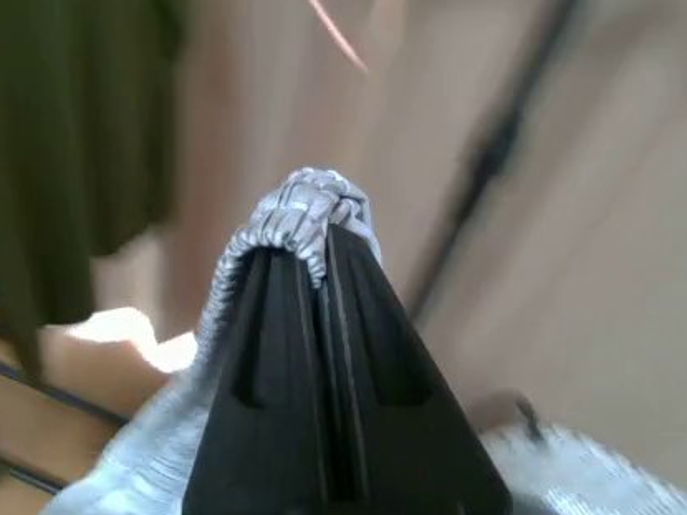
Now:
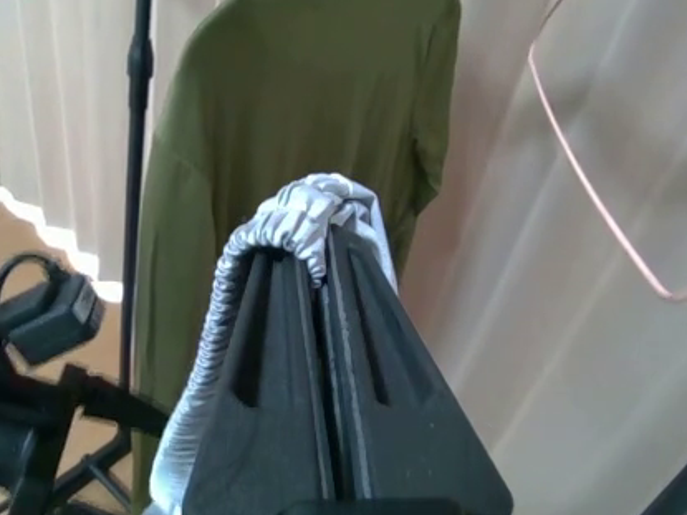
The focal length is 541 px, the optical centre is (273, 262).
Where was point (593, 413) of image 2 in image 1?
[384, 237]
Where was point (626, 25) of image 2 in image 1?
out of view
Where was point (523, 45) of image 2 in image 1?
out of view
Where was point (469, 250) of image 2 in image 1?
[246, 98]
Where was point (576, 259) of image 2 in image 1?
[346, 89]
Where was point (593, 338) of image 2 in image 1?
[373, 166]
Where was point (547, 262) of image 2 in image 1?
[320, 97]
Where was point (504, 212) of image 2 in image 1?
[270, 50]
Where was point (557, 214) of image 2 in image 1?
[320, 44]
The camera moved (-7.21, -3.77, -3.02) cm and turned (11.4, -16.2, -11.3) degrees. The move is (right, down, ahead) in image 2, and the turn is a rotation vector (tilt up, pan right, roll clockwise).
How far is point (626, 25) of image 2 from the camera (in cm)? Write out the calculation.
Same point in image 1: out of view, so can't triangulate
Depth by eye ~ 52.0 cm
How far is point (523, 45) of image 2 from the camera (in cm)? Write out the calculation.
Same point in image 1: out of view, so can't triangulate
Depth by eye ~ 57.6 cm
